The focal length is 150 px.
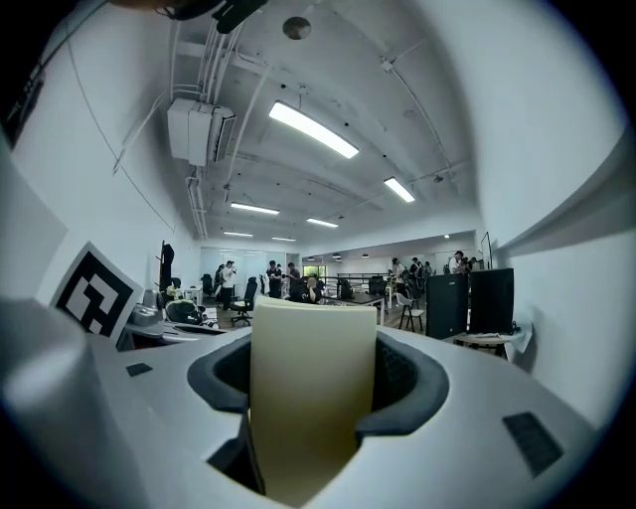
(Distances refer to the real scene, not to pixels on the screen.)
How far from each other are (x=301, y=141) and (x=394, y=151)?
1.61m

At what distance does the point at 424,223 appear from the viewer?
12.001 feet

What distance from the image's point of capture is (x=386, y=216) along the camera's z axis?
4.60m

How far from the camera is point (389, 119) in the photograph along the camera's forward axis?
160.3cm

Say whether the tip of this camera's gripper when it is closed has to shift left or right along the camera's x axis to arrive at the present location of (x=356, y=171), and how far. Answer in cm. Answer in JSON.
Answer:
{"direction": "right", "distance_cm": 88.8}

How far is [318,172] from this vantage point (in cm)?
312.1

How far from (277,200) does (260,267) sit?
2566 millimetres

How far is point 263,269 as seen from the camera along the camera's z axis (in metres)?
5.43

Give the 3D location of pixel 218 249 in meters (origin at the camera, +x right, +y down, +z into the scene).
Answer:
(-3.911, -0.080, 5.360)

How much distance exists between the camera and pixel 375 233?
490.6cm

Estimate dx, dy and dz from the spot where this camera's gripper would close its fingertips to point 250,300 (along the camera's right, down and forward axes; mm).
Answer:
(-1564, 1144, 3238)

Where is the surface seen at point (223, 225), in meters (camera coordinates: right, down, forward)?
(-3.762, -1.047, 5.450)

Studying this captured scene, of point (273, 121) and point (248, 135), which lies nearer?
point (273, 121)

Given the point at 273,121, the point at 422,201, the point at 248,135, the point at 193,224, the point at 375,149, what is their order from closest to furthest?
the point at 273,121
the point at 248,135
the point at 375,149
the point at 422,201
the point at 193,224

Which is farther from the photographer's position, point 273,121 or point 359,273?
point 359,273

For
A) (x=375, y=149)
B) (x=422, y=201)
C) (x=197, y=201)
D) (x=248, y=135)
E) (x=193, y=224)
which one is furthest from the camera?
(x=193, y=224)

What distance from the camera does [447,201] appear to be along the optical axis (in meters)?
3.12

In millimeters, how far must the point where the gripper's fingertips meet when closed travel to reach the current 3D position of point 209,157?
2658

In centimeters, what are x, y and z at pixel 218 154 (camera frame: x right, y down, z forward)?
(-136.2, -134.1, 164.9)

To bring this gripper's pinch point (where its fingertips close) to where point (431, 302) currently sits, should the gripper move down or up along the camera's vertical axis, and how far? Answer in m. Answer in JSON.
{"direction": "down", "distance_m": 0.297}

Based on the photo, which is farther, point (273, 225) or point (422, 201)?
point (273, 225)

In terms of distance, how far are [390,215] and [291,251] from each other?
3.71m

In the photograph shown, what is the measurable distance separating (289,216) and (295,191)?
1.63 m

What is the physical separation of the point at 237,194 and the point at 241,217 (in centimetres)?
161.5

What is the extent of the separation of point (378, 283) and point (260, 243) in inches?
171.35

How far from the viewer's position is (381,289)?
373.4cm

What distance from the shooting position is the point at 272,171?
3150 mm
